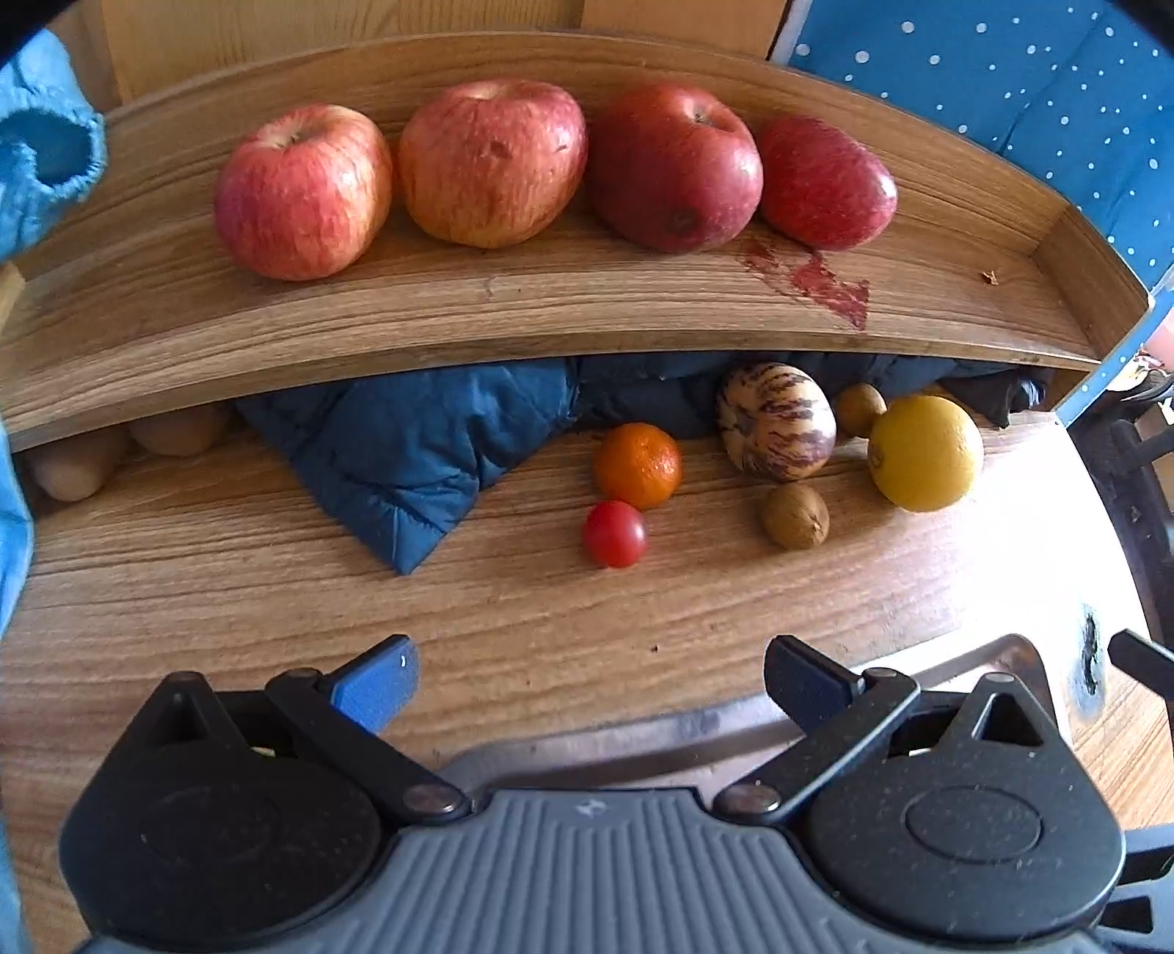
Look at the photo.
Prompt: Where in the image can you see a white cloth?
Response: There isn't a white cloth in this view.

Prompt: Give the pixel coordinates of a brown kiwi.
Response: (795, 515)

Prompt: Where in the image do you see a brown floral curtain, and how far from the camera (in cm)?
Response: The camera can't see the brown floral curtain from here.

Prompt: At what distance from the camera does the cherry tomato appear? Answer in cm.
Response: 19.1 centimeters from the camera.

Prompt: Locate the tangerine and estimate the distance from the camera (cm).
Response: (635, 464), 19.7 centimeters

